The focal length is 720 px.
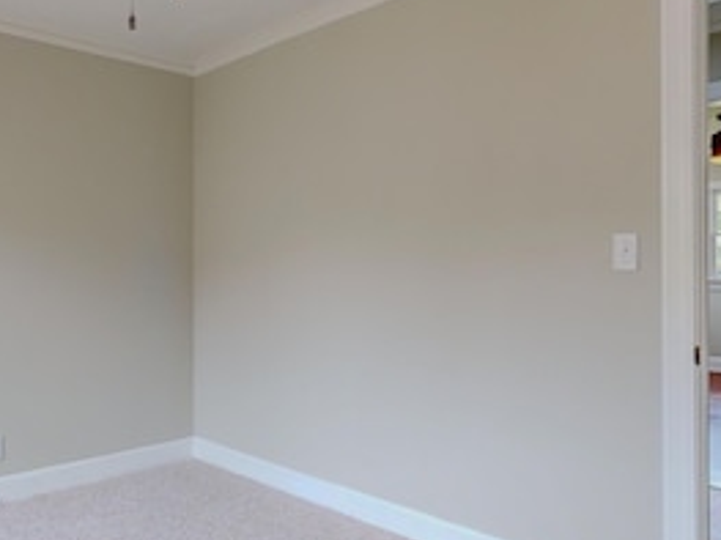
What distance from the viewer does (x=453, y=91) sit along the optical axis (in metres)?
2.94

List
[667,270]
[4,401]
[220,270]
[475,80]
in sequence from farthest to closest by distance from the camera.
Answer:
[220,270] → [4,401] → [475,80] → [667,270]

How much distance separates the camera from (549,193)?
8.69 feet

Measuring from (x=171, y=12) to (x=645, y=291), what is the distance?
7.93 feet

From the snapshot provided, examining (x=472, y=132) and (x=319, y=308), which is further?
(x=319, y=308)

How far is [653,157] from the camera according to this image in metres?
2.38

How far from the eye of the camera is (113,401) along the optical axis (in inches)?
150

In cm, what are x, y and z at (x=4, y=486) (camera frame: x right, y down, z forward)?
(-175, 105, 335)

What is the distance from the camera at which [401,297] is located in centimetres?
313

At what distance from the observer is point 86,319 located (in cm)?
369

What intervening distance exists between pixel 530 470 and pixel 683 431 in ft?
1.93

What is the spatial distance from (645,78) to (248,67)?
2.18 metres

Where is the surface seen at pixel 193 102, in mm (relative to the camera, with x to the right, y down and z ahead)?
(-1020, -1008, 4209)

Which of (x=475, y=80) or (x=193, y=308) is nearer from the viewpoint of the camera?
(x=475, y=80)

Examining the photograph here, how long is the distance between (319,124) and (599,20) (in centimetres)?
142

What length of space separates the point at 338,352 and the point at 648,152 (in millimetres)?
1643

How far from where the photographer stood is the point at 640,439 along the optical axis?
96.3 inches

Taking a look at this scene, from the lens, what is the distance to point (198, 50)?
3.93 meters

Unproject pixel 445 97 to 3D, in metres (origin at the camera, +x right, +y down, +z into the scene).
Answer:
(0.33, -0.71, 2.97)

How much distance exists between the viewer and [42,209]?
3.49 meters

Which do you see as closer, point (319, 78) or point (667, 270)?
point (667, 270)

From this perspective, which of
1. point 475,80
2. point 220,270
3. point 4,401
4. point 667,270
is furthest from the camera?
point 220,270

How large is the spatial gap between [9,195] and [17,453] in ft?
4.19
